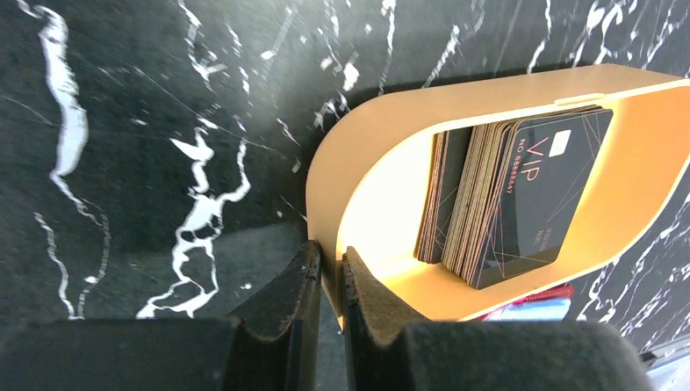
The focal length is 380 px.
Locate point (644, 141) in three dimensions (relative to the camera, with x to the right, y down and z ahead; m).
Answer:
(0.156, -0.028, 0.199)

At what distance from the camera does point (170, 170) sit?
13.2cm

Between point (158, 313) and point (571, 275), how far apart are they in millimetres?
202

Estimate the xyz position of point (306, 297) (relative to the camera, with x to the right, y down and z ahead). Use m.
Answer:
(-0.009, 0.024, 0.088)

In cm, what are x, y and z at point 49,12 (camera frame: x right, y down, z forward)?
(-7.8, -4.8, 9.8)

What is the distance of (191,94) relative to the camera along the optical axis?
0.122 m

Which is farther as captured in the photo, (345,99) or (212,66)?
(345,99)

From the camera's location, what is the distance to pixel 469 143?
161mm

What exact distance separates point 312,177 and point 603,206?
7.09 inches

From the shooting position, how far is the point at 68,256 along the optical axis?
0.430ft

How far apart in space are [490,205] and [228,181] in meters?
0.107

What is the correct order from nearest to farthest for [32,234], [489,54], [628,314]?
[32,234]
[489,54]
[628,314]

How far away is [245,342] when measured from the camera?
0.036 meters

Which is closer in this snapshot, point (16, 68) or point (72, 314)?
point (16, 68)

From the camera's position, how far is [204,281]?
0.160 m

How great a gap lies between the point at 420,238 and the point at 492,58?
88 millimetres

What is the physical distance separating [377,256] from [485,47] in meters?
0.104

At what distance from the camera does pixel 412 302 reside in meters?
0.181

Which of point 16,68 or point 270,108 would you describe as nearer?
point 16,68

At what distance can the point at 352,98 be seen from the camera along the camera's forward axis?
0.482 ft

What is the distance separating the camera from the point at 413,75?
0.501 ft

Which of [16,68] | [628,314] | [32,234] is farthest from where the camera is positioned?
[628,314]

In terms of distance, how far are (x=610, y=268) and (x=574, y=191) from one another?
0.639ft
